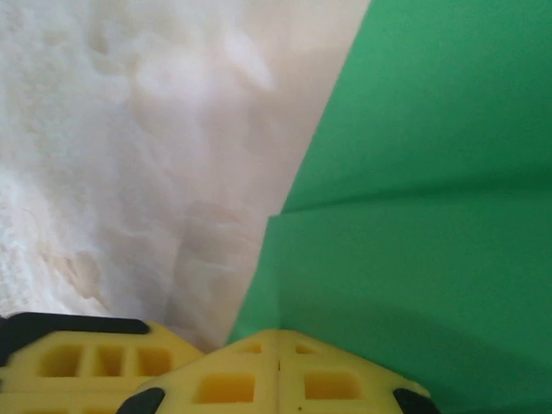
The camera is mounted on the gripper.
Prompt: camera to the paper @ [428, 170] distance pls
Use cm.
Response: The depth is 6.1 centimetres.

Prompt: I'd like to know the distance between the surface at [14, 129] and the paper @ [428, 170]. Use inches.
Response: I'd say 8.2 inches.

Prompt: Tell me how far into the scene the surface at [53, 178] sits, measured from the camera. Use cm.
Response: It's about 17.0 centimetres away.

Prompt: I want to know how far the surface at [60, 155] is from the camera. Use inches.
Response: Depth: 6.2 inches.

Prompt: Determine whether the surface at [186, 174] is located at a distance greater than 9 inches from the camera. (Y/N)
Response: N

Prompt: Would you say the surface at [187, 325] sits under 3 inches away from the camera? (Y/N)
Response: N

